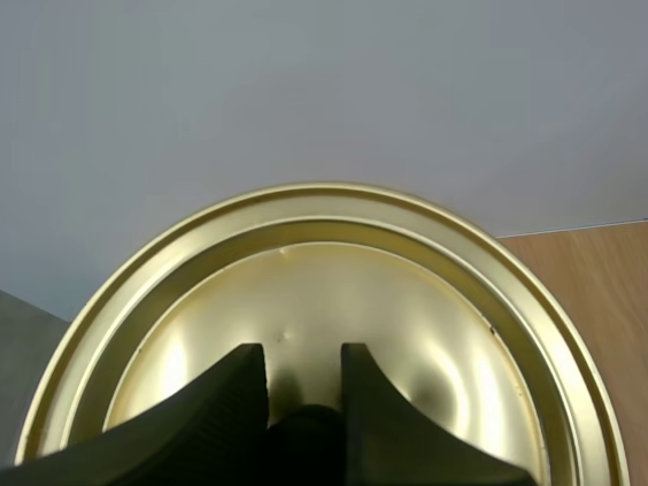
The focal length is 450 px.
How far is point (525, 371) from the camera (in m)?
0.13
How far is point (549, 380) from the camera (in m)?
0.12
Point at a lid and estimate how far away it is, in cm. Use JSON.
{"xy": [301, 270], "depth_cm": 14.9}
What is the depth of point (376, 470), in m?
0.06
